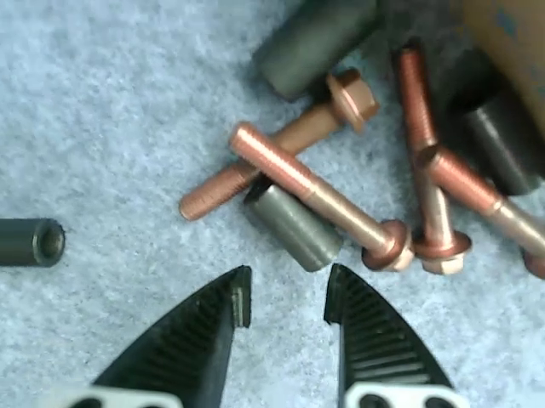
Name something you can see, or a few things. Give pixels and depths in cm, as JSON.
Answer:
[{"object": "single sleeve", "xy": [30, 243], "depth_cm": 12.9}, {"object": "black sleeve", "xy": [502, 144], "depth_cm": 11.3}, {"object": "grey sleeve", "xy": [295, 226], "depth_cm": 12.3}, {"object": "dark sleeve", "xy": [315, 35], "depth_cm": 10.2}]

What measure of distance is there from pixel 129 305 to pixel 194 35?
4.27 inches

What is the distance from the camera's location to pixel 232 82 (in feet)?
0.395

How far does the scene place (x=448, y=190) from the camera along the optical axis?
0.395 ft

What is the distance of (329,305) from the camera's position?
11.2 centimetres

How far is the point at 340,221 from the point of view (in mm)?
124

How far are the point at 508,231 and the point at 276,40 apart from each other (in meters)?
0.096

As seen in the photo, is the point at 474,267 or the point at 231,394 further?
the point at 231,394

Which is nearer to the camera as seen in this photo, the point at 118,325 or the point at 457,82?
the point at 457,82

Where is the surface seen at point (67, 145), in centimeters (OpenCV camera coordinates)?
(-7.2, -2.0, 12.9)

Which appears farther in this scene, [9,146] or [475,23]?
[9,146]

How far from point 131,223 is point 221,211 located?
34 millimetres

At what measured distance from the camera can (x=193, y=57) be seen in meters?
0.117

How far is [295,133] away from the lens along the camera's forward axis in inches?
4.61

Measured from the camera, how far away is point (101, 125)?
12.6 centimetres

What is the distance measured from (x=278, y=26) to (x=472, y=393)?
0.178 metres

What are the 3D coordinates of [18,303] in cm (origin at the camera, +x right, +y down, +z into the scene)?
(-10.9, 4.1, 15.9)

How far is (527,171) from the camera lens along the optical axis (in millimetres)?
116
